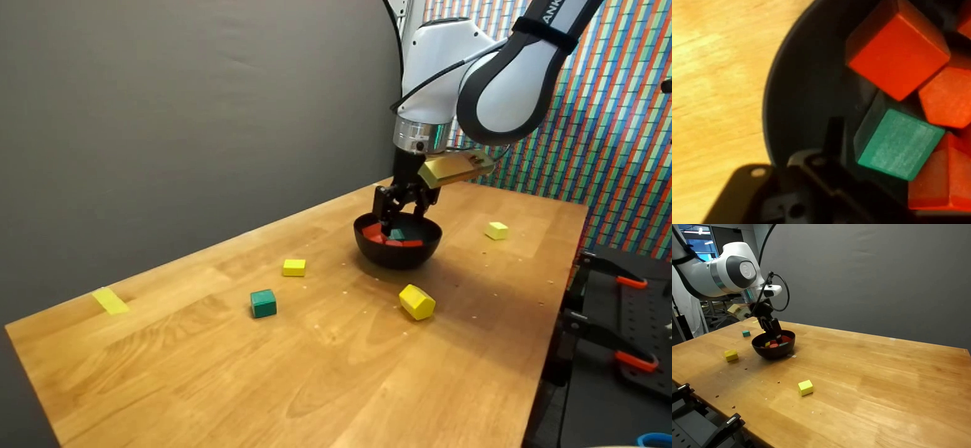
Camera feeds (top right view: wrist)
The large red block at (899, 56) measures 0.04 meters across.
In camera coordinates, the six-sided red block at (957, 96) has a depth of 0.18 meters.
Comparing the green block at (900, 144) and the large red block at (899, 56), the smaller distance from the camera belongs to the large red block.
From the six-sided red block at (957, 96) to the large red block at (899, 56) it is 0.04 meters.
